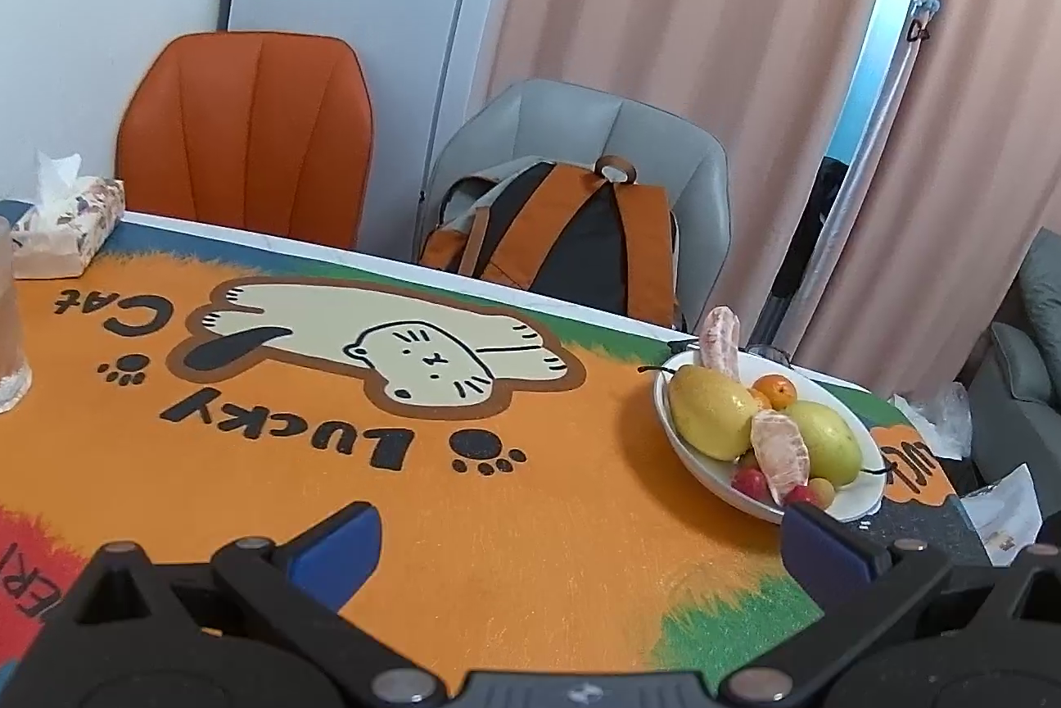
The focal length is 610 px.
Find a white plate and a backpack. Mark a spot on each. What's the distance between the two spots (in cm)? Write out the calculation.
White plate: at (859, 497), depth: about 43.7 cm
Backpack: at (563, 231), depth: about 83.6 cm
Gap across the image: about 37.8 cm
Depth gap = 83.6 - 43.7 = 39.9 cm
Total distance = sqrt(gap across the image^2 + depth gap^2) = sqrt(37.8^2 + 39.9^2) = 55.0 cm
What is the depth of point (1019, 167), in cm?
153.1
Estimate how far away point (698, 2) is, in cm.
135.5
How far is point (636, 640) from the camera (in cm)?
32.1
